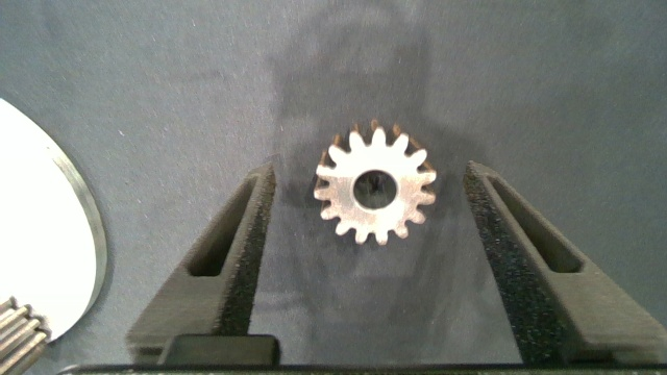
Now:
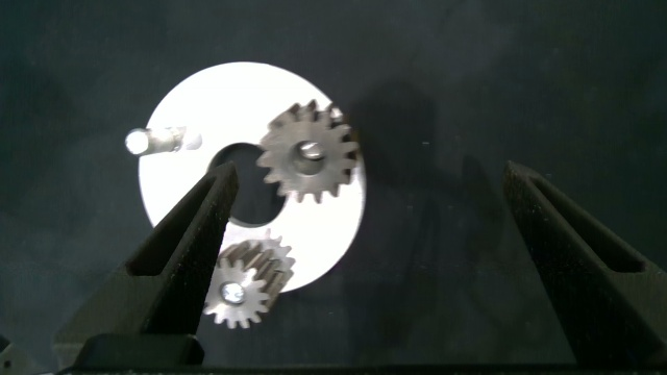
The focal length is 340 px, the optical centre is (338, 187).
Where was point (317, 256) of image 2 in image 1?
[63, 304]
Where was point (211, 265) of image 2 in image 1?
on the gripper
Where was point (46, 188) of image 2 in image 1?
out of view
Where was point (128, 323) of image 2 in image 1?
on the gripper
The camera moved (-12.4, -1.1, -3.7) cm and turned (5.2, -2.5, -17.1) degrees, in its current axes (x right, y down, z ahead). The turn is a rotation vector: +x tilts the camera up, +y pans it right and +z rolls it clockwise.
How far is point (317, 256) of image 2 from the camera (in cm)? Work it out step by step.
In image 1: (63, 304)
Lens distortion: small
Without the rotation = (63, 304) rotated by (-5.2, 2.5, 17.1) degrees = (54, 250)
Parallax in x = 54 - 317 = -263 px
Pixels from centre = 54 - 338 = -284 px
Depth = (focal length * move right - pixels from centre * move ahead) / parallax = (340 * (-12.4) - (-284) * (-3.7)) / (-263) = (-4216 - 1050.8) / (-263) = -5266.8 / (-263) = 20.0 cm
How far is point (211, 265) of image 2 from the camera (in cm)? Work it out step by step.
In image 1: it moves with the camera, so can't triangulate
Depth by eye ≈ 10.0 cm
